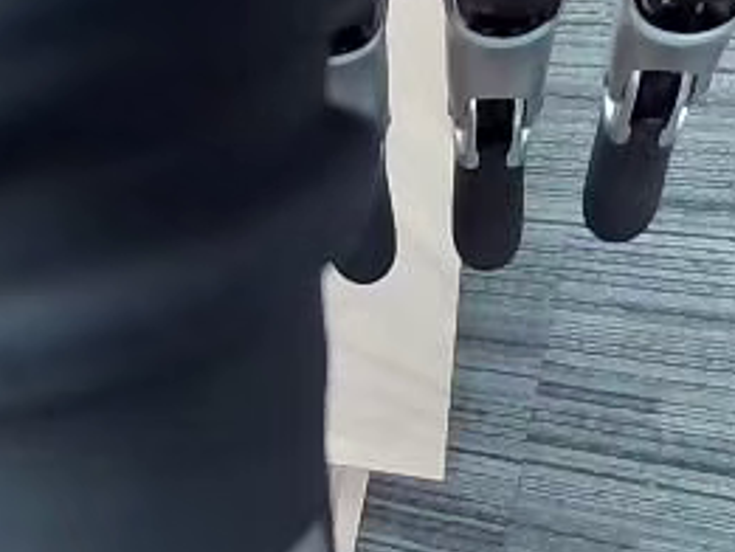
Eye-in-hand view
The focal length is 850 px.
[request] Where along the depth axis is the spot at [347, 184], counting from the camera in inches? Number only.
[reply] 2.3
[request] I want the one farther from the camera, the spot at [97, 77] or the spot at [522, 381].
[reply] spot at [522, 381]
[request] Is the spot at [237, 181] or the spot at [539, 325] the nearer one?
[reply] spot at [237, 181]
[request] How far is the spot at [522, 381] located from the spot at [539, 325] in inches? Number only.
[reply] 1.8
[request] The spot at [592, 15] — depth in inches? Number only.
[reply] 27.8
